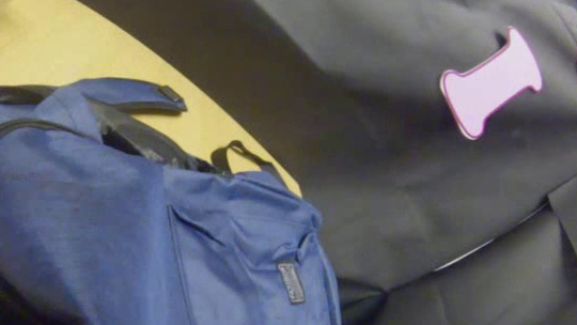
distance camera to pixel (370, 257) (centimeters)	88
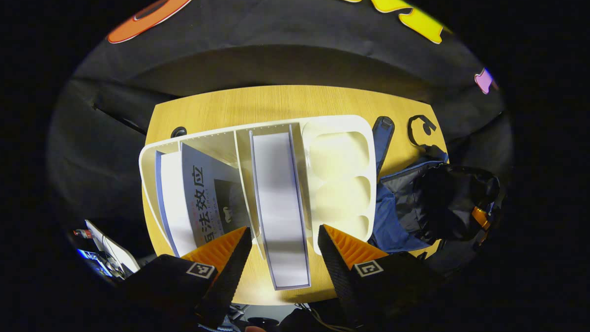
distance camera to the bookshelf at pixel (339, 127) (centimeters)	18
